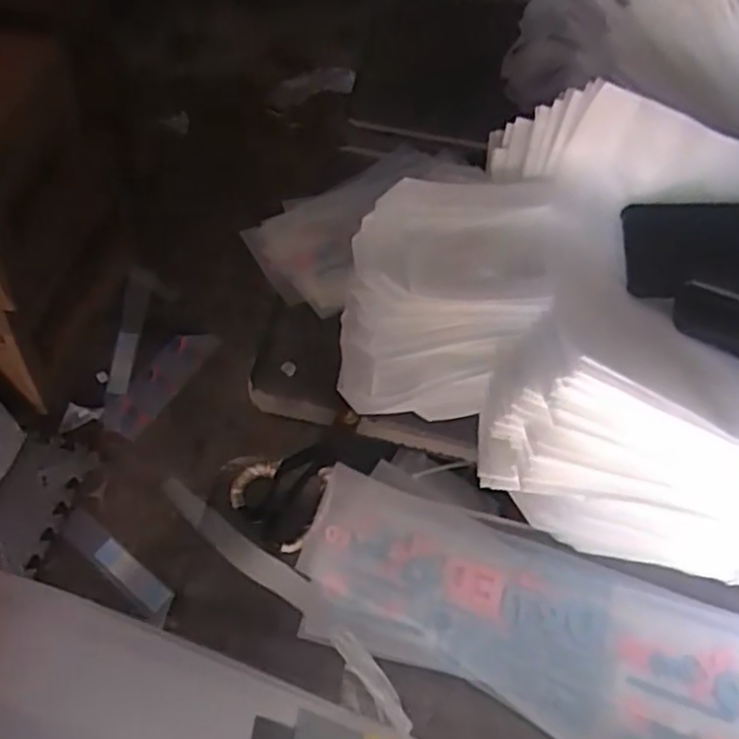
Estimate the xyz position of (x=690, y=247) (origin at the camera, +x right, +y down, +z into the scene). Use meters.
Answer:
(0.234, -0.091, 0.545)

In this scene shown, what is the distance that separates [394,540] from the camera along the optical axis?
60.3cm

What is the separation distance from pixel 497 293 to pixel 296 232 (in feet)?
1.173

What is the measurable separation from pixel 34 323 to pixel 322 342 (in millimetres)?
989

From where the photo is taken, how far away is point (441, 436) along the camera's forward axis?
0.666 meters

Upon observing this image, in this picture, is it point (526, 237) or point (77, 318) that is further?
point (77, 318)

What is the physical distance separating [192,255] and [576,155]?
5.047 feet

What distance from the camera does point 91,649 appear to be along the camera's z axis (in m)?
0.369

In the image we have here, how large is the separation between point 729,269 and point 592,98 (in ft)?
0.528

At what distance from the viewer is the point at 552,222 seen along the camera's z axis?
54.9cm

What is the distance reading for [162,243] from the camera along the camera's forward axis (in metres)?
1.933

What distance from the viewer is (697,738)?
55.4 centimetres

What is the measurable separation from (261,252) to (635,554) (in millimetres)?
470

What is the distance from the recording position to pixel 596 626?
0.579 meters

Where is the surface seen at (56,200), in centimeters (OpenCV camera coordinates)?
(-67.5, -36.5, 143.0)

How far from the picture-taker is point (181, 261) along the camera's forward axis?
192.8 centimetres

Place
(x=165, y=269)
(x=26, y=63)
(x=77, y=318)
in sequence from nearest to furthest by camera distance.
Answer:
(x=26, y=63) → (x=77, y=318) → (x=165, y=269)

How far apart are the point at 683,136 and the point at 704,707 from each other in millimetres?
433

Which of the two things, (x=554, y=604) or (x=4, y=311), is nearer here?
(x=554, y=604)

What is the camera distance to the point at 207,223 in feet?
6.414

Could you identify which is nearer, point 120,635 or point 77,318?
point 120,635

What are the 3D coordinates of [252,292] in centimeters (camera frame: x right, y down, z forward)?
(-33.2, -21.9, 195.0)

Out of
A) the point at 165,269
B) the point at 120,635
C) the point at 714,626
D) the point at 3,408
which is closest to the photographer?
the point at 120,635
